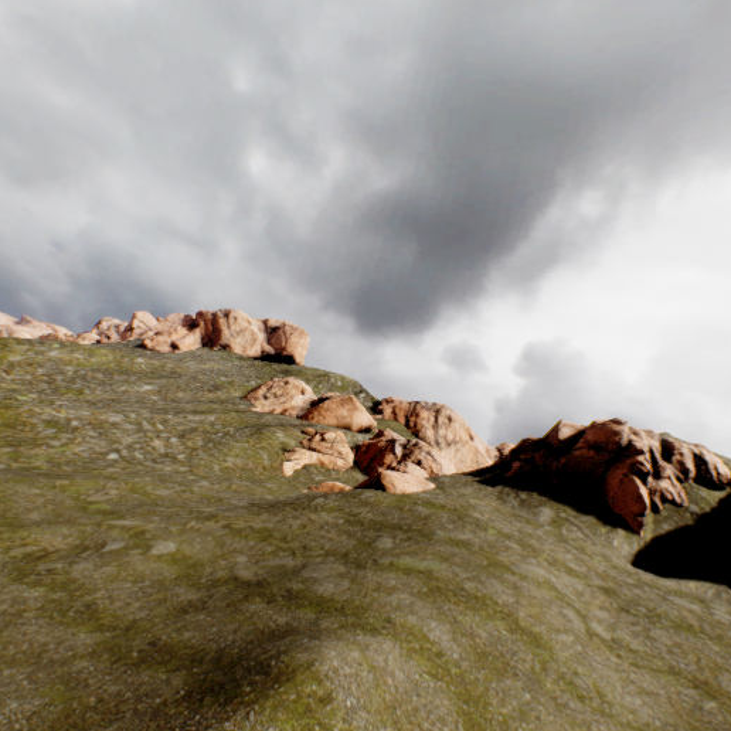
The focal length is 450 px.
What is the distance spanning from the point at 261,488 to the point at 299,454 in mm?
10878

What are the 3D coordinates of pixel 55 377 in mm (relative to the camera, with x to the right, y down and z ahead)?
(-40122, 1875, 58327)

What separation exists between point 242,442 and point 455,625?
34040mm

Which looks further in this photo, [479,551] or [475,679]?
[479,551]

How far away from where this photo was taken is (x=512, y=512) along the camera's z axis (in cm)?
2082

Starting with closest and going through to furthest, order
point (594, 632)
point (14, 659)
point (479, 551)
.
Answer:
point (14, 659) → point (594, 632) → point (479, 551)

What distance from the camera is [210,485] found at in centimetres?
2807

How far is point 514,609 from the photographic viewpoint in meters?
11.0

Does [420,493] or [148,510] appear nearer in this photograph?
[148,510]

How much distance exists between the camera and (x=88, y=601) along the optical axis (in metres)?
10.6

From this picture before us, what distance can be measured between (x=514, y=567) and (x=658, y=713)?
509cm

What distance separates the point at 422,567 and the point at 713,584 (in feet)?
42.9

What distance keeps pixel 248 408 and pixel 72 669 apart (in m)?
55.2

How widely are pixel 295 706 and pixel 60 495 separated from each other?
18.4 m

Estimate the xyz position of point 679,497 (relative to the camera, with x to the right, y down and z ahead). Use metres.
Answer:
(15.40, 6.62, 22.04)

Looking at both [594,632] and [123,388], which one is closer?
[594,632]

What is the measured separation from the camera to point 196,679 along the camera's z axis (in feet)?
22.5

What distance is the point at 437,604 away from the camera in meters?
10.6

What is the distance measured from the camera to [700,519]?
69.5 feet

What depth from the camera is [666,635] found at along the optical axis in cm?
1236

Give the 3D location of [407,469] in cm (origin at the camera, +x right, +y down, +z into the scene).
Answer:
(267, 684, 2875)

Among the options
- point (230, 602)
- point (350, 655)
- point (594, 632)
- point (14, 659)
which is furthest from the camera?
point (594, 632)

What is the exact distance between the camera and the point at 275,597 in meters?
10.6
